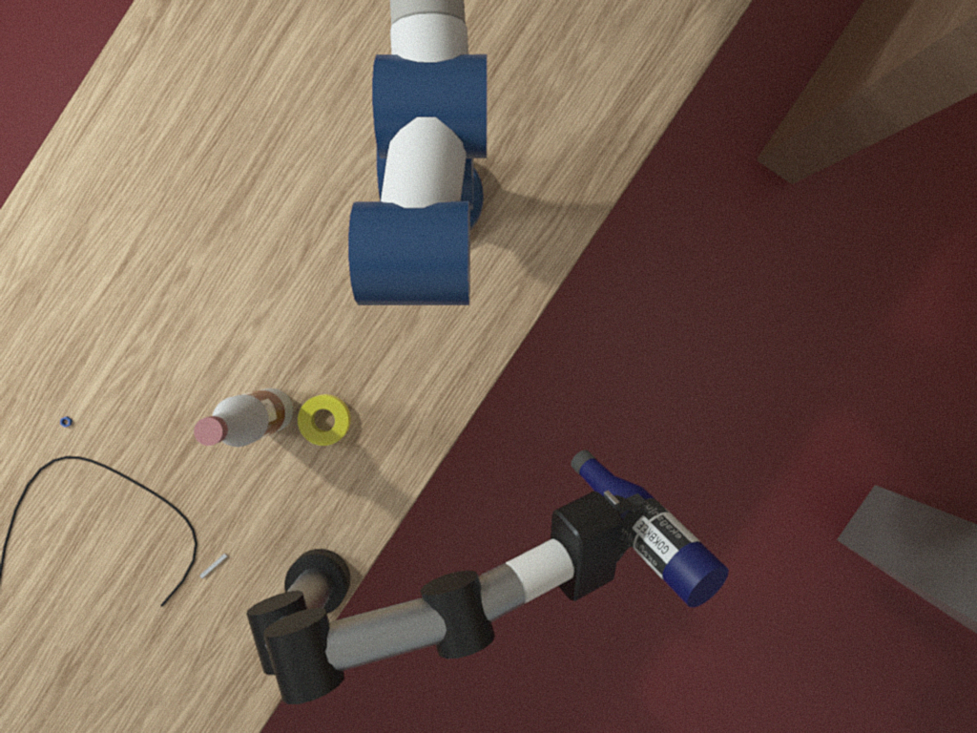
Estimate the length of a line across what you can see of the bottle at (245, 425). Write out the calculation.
Real span ~ 5.7 cm
Opposite edges: (234, 396), (252, 442)
Apparent span = sqrt((252 - 234)**2 + (442 - 396)**2) = 49 px
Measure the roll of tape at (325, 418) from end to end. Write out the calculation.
Real span ~ 7.0 cm
Opposite edges: (300, 431), (347, 408)
Apparent span = sqrt((347 - 300)**2 + (431 - 408)**2) = 52 px
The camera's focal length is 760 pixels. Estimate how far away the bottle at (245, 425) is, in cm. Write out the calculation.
Depth = focal length * real span / apparent span = 760 * 5.7 / 49 = 88.4 cm
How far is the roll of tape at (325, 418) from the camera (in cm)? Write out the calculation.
Depth = focal length * real span / apparent span = 760 * 7.0 / 52 = 102.3 cm
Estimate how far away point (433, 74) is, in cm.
64.9
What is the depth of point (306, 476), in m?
1.031
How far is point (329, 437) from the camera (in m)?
1.010
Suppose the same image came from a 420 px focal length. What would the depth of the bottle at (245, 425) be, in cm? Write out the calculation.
Depth = focal length * real span / apparent span = 420 * 5.7 / 49 = 48.9 cm
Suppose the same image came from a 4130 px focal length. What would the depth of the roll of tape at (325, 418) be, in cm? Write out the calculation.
Depth = focal length * real span / apparent span = 4130 * 7.0 / 52 = 556.0 cm
